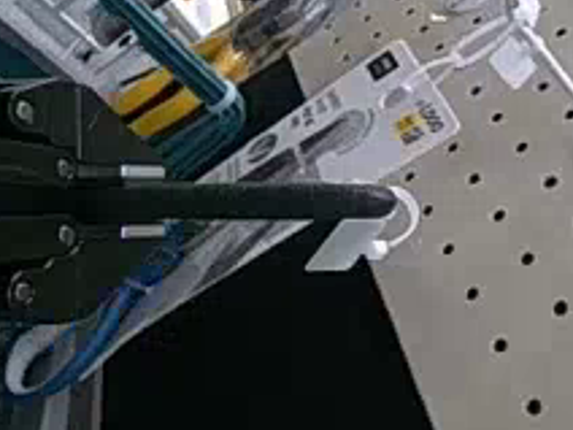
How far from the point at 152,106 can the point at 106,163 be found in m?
0.24

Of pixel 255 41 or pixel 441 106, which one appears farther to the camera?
pixel 255 41

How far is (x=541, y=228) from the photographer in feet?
0.83

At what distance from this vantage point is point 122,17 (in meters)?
0.25

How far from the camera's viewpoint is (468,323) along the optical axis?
0.25 metres

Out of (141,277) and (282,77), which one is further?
(282,77)

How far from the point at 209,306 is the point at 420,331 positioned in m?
0.24

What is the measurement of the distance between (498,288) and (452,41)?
185 mm

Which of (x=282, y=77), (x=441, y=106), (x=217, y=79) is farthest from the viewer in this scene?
(x=282, y=77)

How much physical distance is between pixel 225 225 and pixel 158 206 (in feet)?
0.34

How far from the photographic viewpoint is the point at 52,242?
0.13 meters

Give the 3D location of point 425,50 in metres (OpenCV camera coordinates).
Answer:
(0.092, -0.110, 0.378)

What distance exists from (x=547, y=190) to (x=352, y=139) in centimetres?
10.6

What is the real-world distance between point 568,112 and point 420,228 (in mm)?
97

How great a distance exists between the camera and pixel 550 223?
0.823 feet

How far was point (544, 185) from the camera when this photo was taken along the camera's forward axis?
0.27 meters

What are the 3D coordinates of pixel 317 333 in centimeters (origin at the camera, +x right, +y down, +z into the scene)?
(2.2, 7.9, 39.5)

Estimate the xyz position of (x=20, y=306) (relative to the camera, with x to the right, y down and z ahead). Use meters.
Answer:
(-0.050, 0.017, 0.123)

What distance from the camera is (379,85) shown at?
23.3cm

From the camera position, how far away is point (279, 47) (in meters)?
0.35

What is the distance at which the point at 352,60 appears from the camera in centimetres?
42.6

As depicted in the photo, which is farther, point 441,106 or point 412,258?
point 412,258

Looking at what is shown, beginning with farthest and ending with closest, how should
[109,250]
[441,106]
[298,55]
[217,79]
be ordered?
[298,55] > [217,79] > [441,106] > [109,250]
